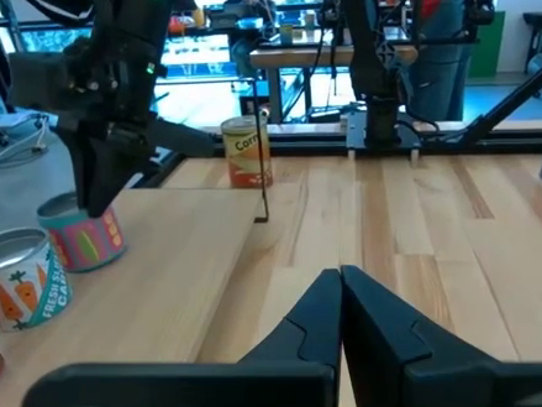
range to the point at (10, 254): 33 cm.
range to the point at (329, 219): 52 cm.
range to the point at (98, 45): 32 cm.
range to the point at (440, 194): 55 cm.
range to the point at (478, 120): 66 cm.
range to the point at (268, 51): 188 cm.
